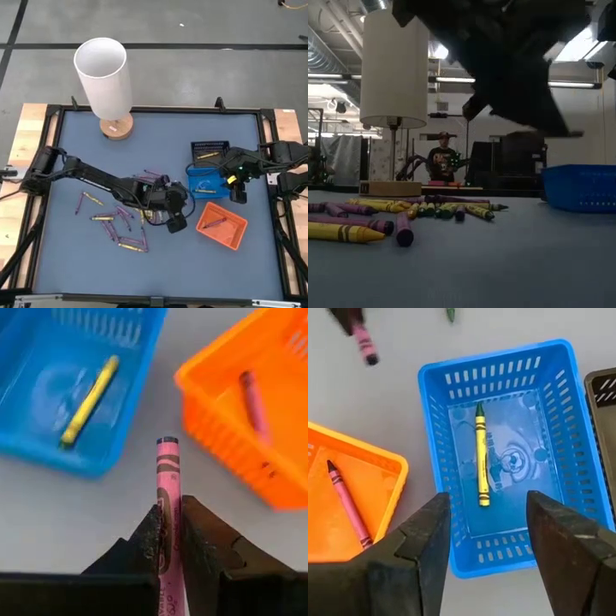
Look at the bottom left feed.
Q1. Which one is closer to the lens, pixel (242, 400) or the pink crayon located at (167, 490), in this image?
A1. pink crayon located at (167, 490)

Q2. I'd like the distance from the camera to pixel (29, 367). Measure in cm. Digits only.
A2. 22.8

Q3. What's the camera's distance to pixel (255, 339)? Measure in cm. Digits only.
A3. 22.9

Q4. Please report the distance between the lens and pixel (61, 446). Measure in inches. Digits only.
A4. 7.9

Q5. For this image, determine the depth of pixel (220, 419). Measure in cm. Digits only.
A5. 16.9

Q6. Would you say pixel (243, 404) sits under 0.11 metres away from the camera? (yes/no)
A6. no

